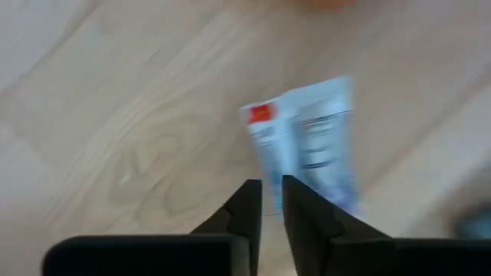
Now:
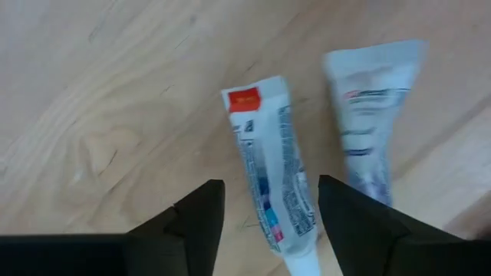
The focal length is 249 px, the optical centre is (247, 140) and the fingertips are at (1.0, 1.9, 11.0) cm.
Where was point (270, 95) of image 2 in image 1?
[282, 108]
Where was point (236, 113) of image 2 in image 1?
[256, 123]
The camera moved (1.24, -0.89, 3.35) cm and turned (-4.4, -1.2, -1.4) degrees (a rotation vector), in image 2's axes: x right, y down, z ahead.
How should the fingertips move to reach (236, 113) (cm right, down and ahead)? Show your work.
Same point in image 1: (256, 123)
Lens distortion: small
Without the rotation = (256, 123) rotated by (4.4, 1.2, 1.4) degrees = (262, 104)
Shift in x = 262 - 236 = 26 px
Pixels from centre = 262 - 247 = 15 px
Depth = (focal length * move right - pixels from centre * move ahead) / shift = (249 * 1.24 - 15 * 3.35) / 26 = (308.76 - 50.25) / 26 = 258.51 / 26 = 9.9 cm
Right of the camera = (x - centre x) * depth / focal length = (236 - 247) * 9.9 / 249 = -0.4 cm
Down from the camera = (y - centre y) * depth / focal length = (113 - 140) * 9.9 / 249 = -1.1 cm
From the fingertips = (right, down, depth) - fingertips = (-0.4, -1.1, 9.9) - (1.0, 1.9, 11.0) = (-1.4, -3.0, -1.1) cm
Would the fingertips close on that exact spot? no
